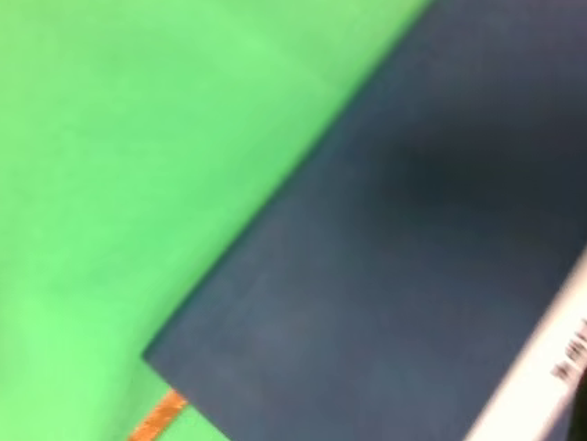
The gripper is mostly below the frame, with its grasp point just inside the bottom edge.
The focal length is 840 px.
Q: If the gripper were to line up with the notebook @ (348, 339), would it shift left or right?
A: The answer is right.
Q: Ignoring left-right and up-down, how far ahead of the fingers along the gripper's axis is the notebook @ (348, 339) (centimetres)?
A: Roughly 13.5 cm.
